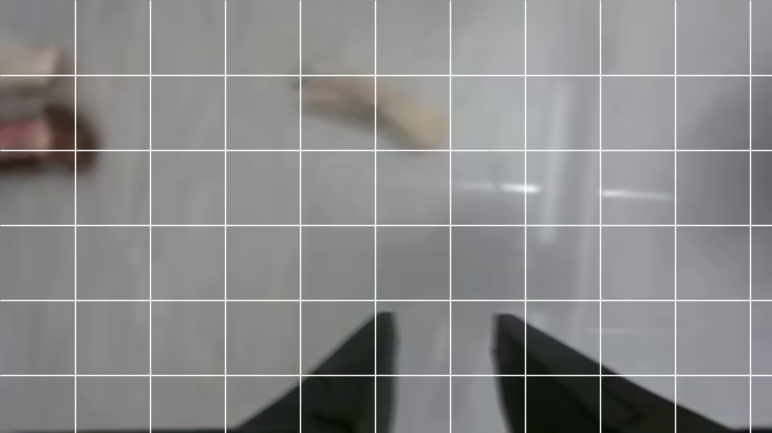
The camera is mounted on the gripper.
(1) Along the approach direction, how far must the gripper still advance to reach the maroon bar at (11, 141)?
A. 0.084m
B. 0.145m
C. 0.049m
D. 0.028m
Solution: B
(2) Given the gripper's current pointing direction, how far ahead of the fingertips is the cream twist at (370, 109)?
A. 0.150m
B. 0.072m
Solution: A
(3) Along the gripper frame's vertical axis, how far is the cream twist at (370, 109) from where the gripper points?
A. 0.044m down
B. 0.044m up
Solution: B
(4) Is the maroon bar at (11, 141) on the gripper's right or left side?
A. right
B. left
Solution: B
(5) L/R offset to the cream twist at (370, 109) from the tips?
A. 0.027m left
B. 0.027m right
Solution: A
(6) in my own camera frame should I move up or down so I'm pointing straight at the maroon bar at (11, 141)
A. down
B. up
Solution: B
